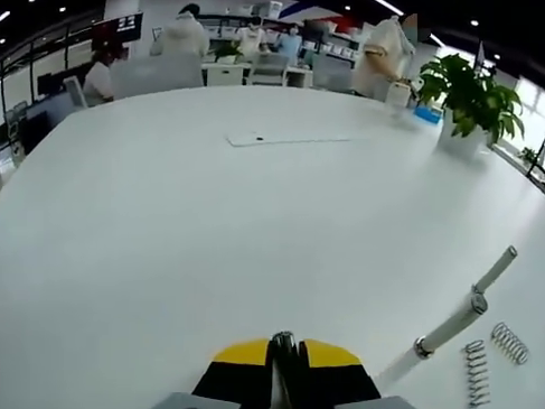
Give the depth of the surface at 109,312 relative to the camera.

roughly 11.7 cm

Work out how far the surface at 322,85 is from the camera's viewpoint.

roughly 212.3 cm

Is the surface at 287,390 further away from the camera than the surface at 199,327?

no

